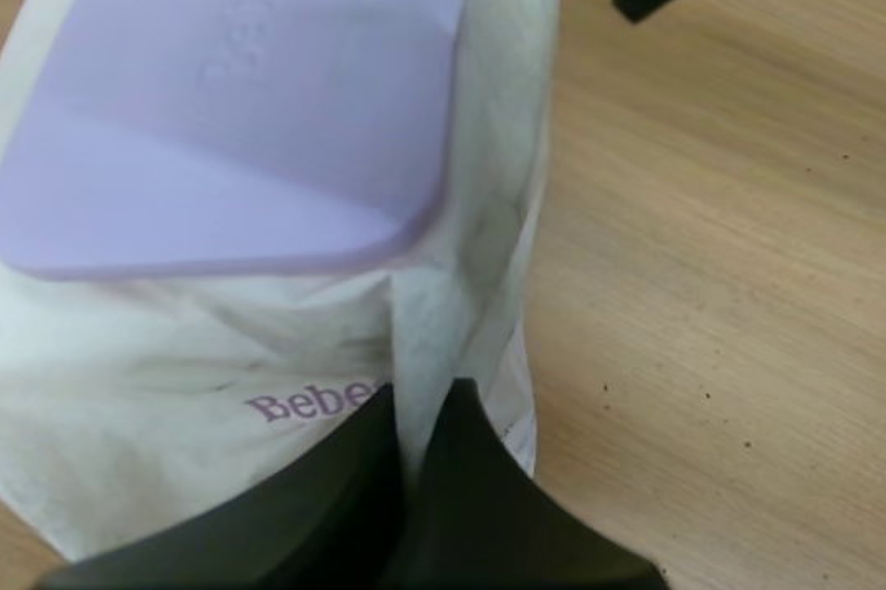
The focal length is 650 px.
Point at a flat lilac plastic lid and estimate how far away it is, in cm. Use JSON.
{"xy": [242, 75], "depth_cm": 10.6}
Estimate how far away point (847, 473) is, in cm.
16.8
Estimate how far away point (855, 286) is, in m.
0.194
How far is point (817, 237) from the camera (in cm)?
20.0
